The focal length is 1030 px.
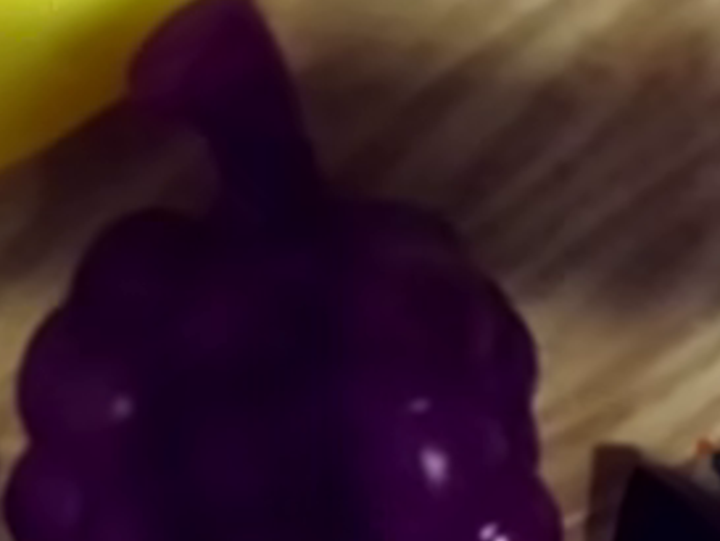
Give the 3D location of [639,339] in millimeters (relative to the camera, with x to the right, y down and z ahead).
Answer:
(43, 10, 152)

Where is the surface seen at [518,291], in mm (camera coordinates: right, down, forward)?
(24, 3, 152)

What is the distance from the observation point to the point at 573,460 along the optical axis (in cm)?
15.6

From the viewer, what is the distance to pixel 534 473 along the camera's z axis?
116 mm

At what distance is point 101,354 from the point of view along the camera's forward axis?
10.5cm

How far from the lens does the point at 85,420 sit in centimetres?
10.7

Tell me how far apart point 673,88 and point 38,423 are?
0.325ft

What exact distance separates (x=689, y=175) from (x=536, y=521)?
6.0cm

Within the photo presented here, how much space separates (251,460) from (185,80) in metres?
0.040

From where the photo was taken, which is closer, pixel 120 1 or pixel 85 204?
pixel 120 1

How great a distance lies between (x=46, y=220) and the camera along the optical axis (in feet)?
0.496

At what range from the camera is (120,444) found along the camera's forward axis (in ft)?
0.350

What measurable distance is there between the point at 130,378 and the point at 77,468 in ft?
0.044

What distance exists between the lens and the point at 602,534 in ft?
0.516

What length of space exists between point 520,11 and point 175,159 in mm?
55

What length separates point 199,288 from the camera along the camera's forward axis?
101 millimetres

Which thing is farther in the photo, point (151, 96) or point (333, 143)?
point (333, 143)

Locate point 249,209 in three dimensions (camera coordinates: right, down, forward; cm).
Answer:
(-1.1, -0.6, 10.2)

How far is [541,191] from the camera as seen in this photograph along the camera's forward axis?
149mm

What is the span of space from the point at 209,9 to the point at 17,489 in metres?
0.057

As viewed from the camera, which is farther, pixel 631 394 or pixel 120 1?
pixel 631 394
